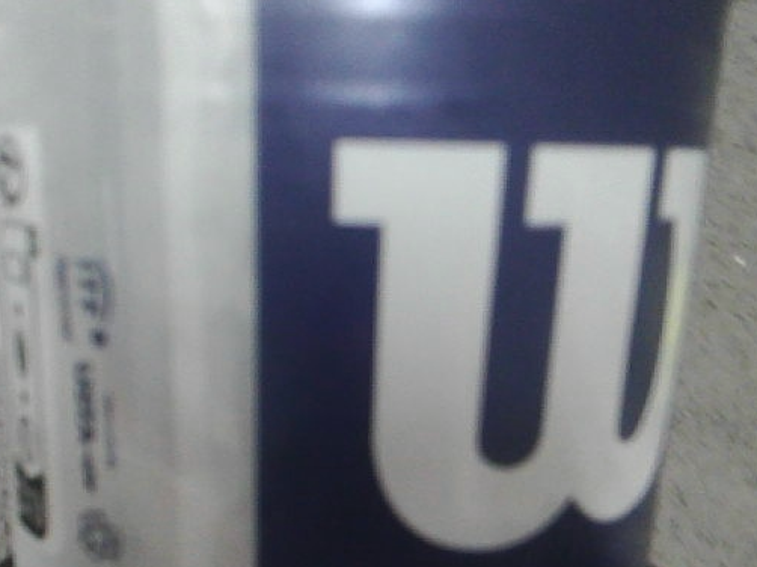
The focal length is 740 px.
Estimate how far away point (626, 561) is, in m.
0.066
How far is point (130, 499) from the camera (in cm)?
5.8
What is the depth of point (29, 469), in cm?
6.5
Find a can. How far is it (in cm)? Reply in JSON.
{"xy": [341, 261], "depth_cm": 5.0}
